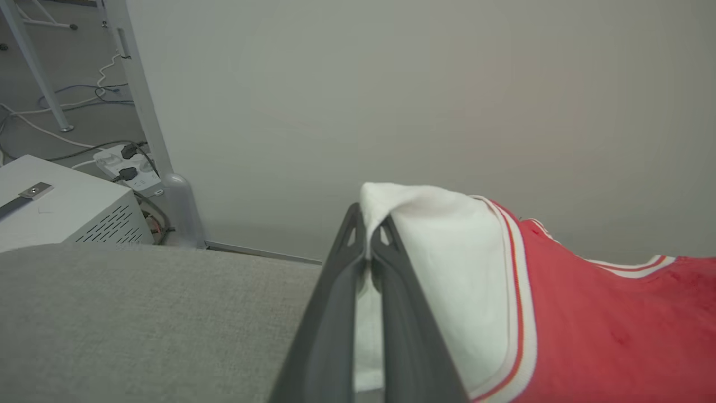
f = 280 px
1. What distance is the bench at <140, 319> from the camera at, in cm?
17.1 cm
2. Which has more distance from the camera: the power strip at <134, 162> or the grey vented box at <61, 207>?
the power strip
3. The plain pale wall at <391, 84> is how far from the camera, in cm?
30.6 cm
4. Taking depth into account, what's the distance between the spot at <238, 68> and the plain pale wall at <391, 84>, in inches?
7.0 in
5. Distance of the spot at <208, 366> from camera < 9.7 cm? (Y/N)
N
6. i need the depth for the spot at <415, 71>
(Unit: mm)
295 mm
